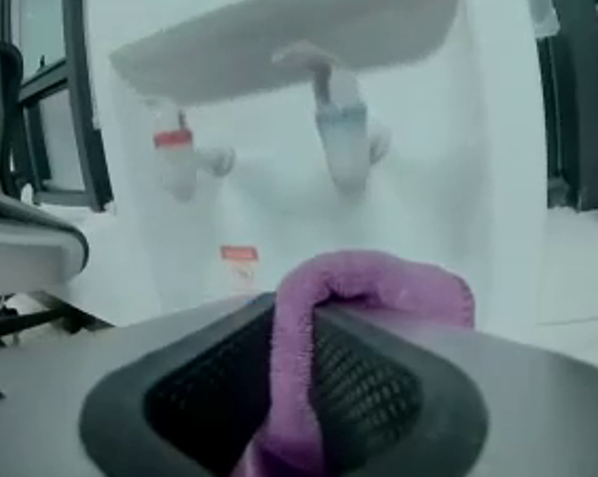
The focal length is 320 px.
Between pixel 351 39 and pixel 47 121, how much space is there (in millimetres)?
2111

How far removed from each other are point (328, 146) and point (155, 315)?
226mm

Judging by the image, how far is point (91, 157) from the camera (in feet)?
3.87

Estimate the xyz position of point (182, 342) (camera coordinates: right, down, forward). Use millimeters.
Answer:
(-29, 28, 83)

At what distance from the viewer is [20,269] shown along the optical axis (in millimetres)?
119

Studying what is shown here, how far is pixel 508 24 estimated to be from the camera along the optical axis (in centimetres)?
10.4

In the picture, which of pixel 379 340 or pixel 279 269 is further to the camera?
pixel 279 269

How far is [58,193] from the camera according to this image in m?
1.57

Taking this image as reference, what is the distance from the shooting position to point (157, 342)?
0.265ft

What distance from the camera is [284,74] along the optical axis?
0.18 metres

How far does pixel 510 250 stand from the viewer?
149mm

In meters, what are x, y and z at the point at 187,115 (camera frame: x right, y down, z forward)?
(-0.086, -0.089, 0.219)

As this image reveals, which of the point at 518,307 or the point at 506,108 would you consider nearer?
the point at 506,108

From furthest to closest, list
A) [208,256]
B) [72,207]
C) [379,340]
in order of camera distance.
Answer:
[72,207], [208,256], [379,340]

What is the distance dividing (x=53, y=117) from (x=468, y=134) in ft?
6.83

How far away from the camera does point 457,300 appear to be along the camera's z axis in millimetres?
108

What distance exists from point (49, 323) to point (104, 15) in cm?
138.4

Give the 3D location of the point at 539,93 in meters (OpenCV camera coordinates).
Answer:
(0.110, -0.057, 0.113)

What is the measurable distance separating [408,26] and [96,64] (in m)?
0.23

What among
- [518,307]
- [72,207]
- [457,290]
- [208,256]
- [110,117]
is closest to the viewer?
[457,290]

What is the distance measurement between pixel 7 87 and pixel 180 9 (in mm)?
921

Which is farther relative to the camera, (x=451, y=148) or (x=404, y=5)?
(x=451, y=148)

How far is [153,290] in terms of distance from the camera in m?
0.27
